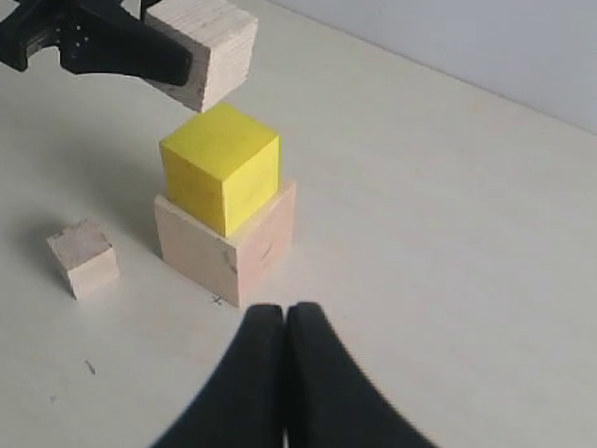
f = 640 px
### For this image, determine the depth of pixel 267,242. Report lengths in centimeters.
~50.8 centimeters

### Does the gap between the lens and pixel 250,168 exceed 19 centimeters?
yes

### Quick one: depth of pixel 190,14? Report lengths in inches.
~13.5 inches

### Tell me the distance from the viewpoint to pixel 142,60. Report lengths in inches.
~13.2 inches

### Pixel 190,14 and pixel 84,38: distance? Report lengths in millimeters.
~58 millimeters

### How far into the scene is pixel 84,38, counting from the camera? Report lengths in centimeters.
~33.4 centimeters

